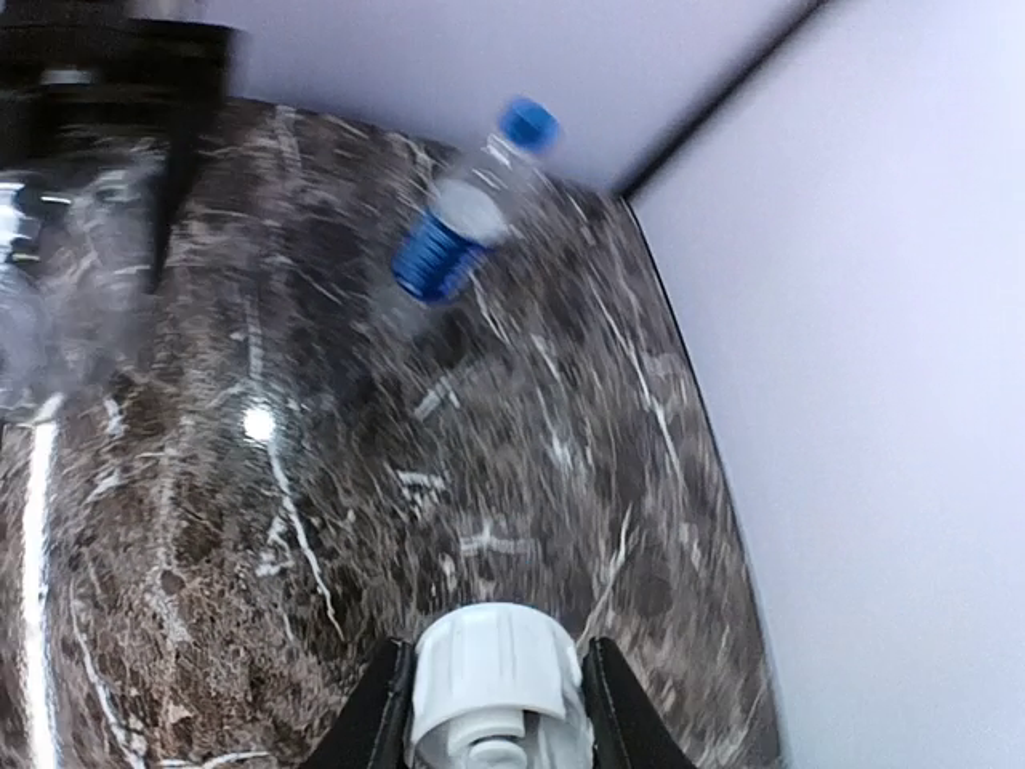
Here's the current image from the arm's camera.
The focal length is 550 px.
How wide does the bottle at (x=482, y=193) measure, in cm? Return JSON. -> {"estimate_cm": 6}
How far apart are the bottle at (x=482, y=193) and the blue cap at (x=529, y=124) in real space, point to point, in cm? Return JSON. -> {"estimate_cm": 6}
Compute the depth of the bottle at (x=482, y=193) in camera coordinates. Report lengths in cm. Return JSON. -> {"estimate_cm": 34}
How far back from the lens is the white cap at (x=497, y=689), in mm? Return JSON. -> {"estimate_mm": 76}
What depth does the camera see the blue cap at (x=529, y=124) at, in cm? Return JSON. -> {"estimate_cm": 30}
